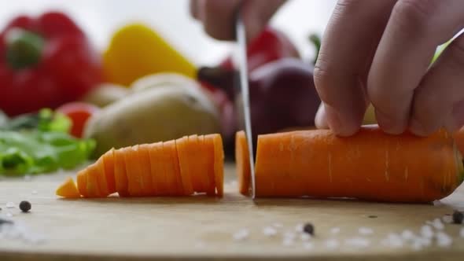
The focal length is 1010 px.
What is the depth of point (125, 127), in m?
0.638
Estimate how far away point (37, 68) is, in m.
0.861
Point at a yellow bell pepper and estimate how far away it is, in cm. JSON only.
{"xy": [141, 56], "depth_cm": 90.3}
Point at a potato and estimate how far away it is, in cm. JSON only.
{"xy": [153, 118], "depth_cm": 64.0}
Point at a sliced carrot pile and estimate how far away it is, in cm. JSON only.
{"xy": [154, 170], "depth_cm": 49.4}
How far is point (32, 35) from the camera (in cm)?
88.6
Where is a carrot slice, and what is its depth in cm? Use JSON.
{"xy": [242, 163], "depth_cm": 50.7}
